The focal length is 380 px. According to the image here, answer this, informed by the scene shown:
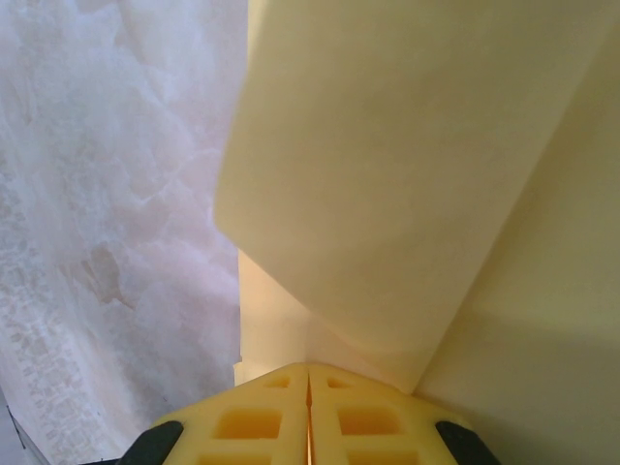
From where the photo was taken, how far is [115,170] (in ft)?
0.415

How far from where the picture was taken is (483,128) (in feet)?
0.174

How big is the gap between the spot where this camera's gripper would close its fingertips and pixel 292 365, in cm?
1.0

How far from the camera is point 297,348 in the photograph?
0.092m

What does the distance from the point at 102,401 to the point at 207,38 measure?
8.72 inches

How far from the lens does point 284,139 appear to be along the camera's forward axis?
7.6 centimetres

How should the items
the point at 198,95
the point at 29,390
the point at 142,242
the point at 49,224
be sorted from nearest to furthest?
1. the point at 198,95
2. the point at 142,242
3. the point at 49,224
4. the point at 29,390

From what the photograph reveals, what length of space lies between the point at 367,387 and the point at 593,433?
0.036 metres

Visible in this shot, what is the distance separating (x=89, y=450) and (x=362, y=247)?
0.315m

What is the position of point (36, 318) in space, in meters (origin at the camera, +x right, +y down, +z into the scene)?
(-0.195, 0.058, 0.268)

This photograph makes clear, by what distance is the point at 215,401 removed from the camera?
70 millimetres

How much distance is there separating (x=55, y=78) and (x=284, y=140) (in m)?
0.111

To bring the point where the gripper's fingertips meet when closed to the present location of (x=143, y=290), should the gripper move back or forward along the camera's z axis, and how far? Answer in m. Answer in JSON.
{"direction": "forward", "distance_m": 0.046}

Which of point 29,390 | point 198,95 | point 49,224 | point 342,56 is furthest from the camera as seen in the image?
point 29,390

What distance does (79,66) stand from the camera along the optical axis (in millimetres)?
121

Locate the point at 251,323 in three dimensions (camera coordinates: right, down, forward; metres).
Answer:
(-0.016, 0.023, 0.102)

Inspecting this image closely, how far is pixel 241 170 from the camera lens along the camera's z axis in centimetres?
8.7

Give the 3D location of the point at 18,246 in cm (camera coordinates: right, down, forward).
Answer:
(-18.5, 0.6, 23.9)

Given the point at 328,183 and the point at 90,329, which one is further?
the point at 90,329

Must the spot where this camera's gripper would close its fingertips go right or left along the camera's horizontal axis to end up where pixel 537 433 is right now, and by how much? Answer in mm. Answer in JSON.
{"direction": "right", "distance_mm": 36}

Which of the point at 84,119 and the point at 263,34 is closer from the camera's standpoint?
the point at 263,34

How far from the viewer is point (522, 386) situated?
0.197 ft

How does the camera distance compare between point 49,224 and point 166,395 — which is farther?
point 49,224

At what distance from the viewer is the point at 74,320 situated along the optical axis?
209 mm

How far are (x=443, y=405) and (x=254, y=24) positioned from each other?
0.081 m

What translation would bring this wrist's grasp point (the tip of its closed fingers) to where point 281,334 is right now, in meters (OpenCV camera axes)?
(-0.008, -0.011, 0.002)

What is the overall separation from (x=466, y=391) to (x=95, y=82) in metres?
0.132
